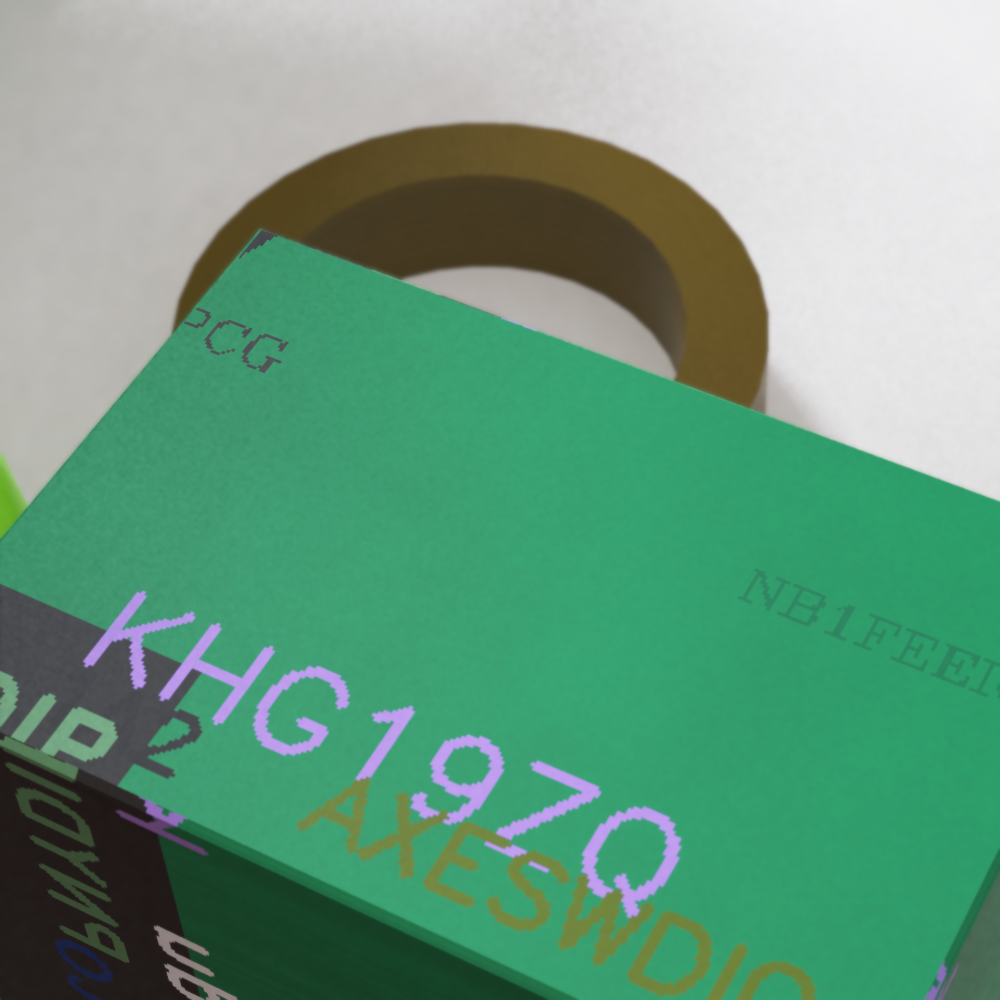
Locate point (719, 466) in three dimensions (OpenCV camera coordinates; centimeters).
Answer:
(2.2, -0.3, 25.9)

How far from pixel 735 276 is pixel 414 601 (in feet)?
0.738

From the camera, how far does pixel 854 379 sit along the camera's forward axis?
1.571 feet

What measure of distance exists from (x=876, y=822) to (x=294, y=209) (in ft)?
0.884

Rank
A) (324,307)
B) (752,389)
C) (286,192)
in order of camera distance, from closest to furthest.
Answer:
1. (324,307)
2. (752,389)
3. (286,192)

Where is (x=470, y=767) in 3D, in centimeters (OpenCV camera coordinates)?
(-0.3, 2.4, 23.7)

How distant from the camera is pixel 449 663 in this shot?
245 mm

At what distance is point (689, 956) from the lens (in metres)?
0.224

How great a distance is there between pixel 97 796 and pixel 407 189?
258 mm

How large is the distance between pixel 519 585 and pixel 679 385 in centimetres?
3.0

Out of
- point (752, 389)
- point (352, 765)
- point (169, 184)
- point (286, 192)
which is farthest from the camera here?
point (169, 184)

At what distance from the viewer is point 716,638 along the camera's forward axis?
245mm

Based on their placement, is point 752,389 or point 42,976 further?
point 752,389

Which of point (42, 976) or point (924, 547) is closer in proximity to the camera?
point (924, 547)

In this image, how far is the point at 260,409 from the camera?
0.873 feet

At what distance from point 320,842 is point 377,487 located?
4.1 cm

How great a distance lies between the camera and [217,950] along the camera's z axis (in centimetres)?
25.1

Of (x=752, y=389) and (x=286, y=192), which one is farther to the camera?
(x=286, y=192)

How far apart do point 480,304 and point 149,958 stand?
25.0 centimetres

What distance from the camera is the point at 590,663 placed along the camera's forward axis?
0.801 ft

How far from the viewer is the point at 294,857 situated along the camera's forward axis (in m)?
0.232

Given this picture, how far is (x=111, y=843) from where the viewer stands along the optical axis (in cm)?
24.5

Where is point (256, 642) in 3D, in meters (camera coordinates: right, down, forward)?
(-0.023, 0.013, 0.247)
